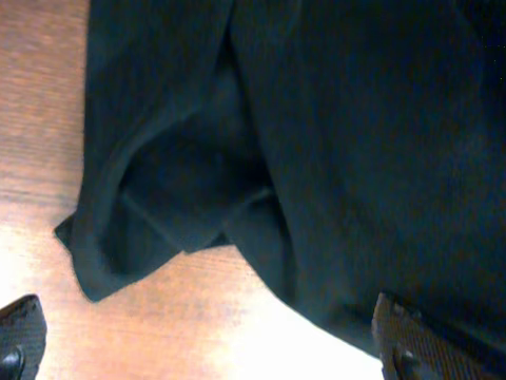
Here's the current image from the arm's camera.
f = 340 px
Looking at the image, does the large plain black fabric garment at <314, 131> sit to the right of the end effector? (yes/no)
Yes

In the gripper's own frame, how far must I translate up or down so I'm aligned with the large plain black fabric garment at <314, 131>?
0.9 inches up

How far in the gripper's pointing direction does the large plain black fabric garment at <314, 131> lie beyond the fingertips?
About 3.9 inches

